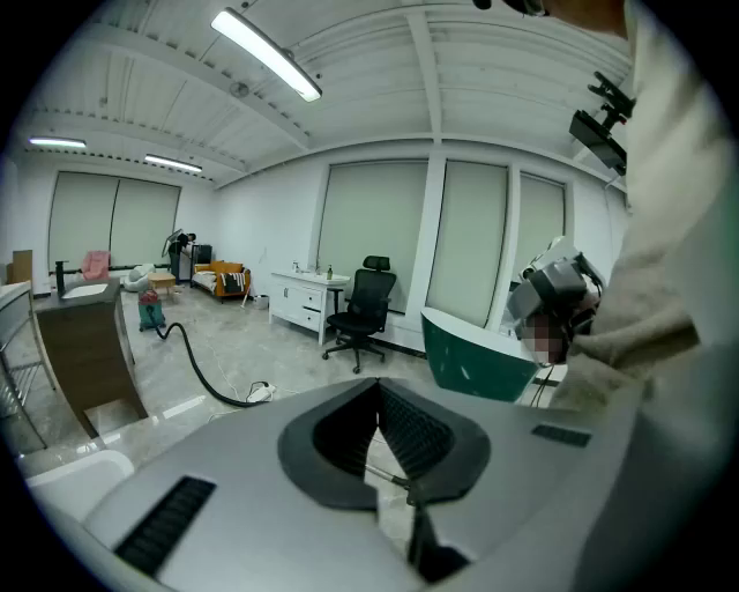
Which is the more faraway one, the point at (387, 364) or the point at (251, 300)?
point at (251, 300)
Give the range difference of the point at (427, 211) relative to the point at (504, 364). [m] Leave out the unit.
0.77
What's the length of the vector from the point at (427, 211) to the point at (504, 364)? [m] Leave out the unit.
1.76
At what distance from the camera does the point at (445, 229) appear? [m] Leave out the unit.
1.93
Please estimate how far the point at (387, 364) lies from the point at (445, 229). [m] Leave out the unit.
1.70
Camera distance of the point at (490, 269)? [m] Leave out the unit.
1.81
what is distance between the point at (490, 269) and the point at (251, 300)
[m] Leave out the unit.
4.15
